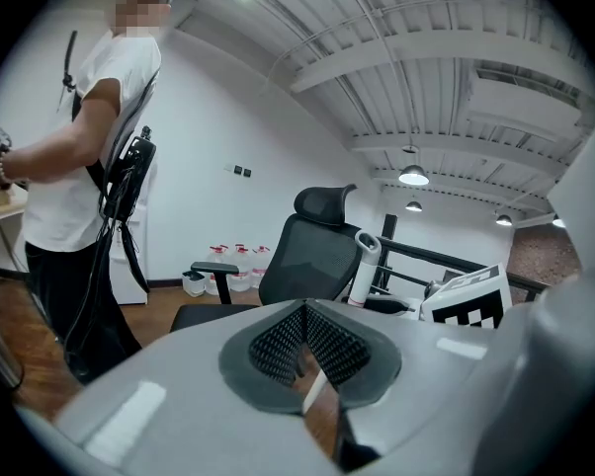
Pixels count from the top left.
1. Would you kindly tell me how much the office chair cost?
I can't tell from the photo.
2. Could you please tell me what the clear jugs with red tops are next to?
They are on the floor next to the white wall.
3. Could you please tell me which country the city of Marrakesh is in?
Marrakesh is in Morocco.
4. Which is closer: the spot at pixel (x=249, y=276), the spot at pixel (x=210, y=140)?
the spot at pixel (x=210, y=140)
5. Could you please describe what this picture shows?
A wide-angle view past a gripper with dark textured fingers shows a room with a black mesh office chair, a person in a white T-shirt wearing black equipment on their back, clear jugs by a white wall, and hanging ceiling lamps.
6. Estimate the camera's range to the spot at pixel (x=285, y=195). No need to be exact.
196 cm
7. Tell me the distance from the viewpoint to the handle @ (x=363, y=266). No need to be exact.
18 cm
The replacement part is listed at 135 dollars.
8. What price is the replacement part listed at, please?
135 dollars.
